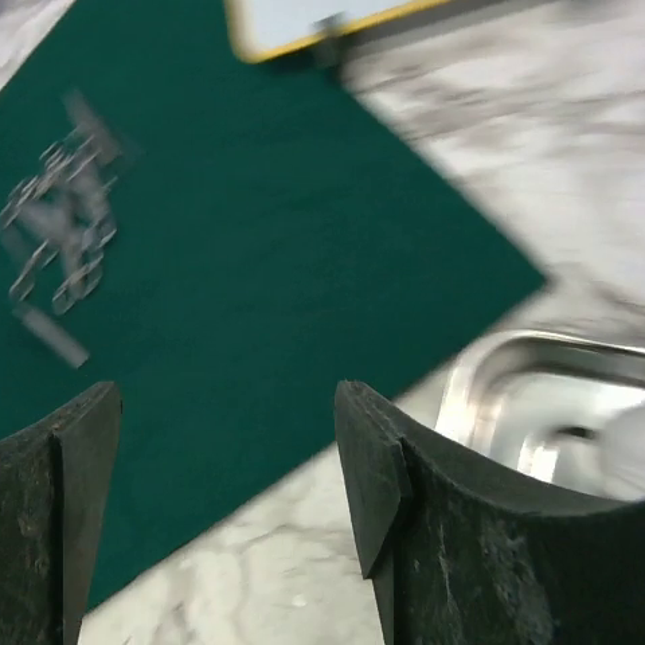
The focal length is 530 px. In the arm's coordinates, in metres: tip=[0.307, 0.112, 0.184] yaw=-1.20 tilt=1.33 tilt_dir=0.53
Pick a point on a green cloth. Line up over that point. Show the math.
Green cloth: at (292, 255)
Where the gripper would land: (403, 461)
Error right in the picture: about -0.056 m
Error up in the picture: about 0.140 m
Picture right, in the arm's axes = (cos(yaw), sin(yaw)) = (cos(-1.20), sin(-1.20)) = (0.362, -0.932)
Picture up, in the arm's axes = (-sin(yaw), cos(yaw)) = (0.932, 0.362)
Move = error right * picture right + error up * picture up = -0.056 * (0.362, -0.932) + 0.140 * (0.932, 0.362) = (0.110, 0.103) m
New position = tip + move = (0.307, 0.112) + (0.110, 0.103) = (0.417, 0.215) m
Distance to move = sqrt(0.110^2 + 0.103^2) = 0.151 m
Lined up already (within 0.02 m)? 0.151 >= 0.02, so no
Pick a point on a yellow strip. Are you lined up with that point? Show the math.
Yellow strip: at (241, 40)
Where the gripper would land: (403, 461)
Error right in the picture: about -0.069 m
Error up in the picture: about 0.312 m
Picture right, in the arm's axes = (cos(yaw), sin(yaw)) = (cos(-1.20), sin(-1.20)) = (0.362, -0.932)
Picture up, in the arm's axes = (-sin(yaw), cos(yaw)) = (0.932, 0.362)
Move = error right * picture right + error up * picture up = -0.069 * (0.362, -0.932) + 0.312 * (0.932, 0.362) = (0.266, 0.177) m
New position = tip + move = (0.307, 0.112) + (0.266, 0.177) = (0.573, 0.289) m
Distance to move = sqrt(0.266^2 + 0.177^2) = 0.320 m
Lined up (within 0.02 m)? 0.320 >= 0.02, so no
